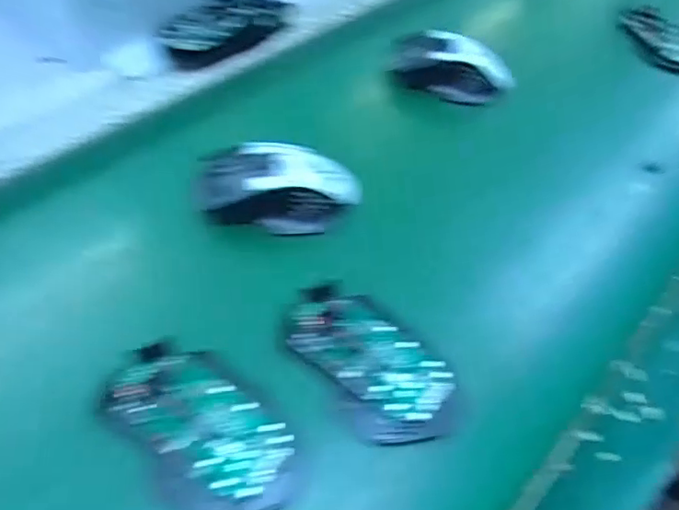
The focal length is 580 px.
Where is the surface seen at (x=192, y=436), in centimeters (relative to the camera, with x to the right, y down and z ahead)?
(-7.8, 9.7, 30.9)

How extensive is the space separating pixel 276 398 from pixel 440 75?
34.3 centimetres

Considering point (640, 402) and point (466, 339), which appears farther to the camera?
point (466, 339)

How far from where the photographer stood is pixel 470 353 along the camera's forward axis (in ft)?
2.19

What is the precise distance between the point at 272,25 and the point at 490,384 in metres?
0.45

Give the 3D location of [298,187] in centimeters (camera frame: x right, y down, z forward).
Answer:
(-2.9, -4.8, 41.3)

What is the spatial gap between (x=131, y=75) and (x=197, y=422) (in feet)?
1.09

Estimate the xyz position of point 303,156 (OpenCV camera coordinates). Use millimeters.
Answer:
(-27, -73, 434)

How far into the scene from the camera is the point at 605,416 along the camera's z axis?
0.35 meters

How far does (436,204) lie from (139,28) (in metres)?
0.37

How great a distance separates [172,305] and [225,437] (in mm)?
196

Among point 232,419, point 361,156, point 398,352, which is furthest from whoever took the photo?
point 361,156

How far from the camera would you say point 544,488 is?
314 millimetres

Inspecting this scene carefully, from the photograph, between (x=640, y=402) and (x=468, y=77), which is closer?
(x=640, y=402)

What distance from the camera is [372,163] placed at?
650 millimetres

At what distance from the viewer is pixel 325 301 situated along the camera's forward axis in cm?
37.2

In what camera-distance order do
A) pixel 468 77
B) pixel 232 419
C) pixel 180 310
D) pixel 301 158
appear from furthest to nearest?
pixel 468 77 → pixel 180 310 → pixel 301 158 → pixel 232 419

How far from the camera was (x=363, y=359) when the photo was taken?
13.70 inches

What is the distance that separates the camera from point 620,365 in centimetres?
37.5

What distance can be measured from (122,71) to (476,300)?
17.77 inches

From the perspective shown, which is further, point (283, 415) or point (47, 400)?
point (47, 400)

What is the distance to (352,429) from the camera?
1.104 feet

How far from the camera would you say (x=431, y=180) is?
2.229ft
